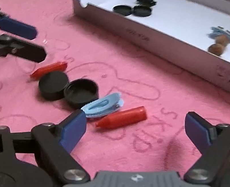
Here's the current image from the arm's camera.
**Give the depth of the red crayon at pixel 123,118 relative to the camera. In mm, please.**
It's about 182 millimetres away.

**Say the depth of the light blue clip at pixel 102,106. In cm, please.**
Estimated at 19.3 centimetres.

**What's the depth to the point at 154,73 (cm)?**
Around 23.6 centimetres.

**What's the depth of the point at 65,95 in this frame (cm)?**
Approximately 20.3 centimetres.

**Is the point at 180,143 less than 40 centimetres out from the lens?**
yes

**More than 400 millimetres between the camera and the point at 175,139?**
no

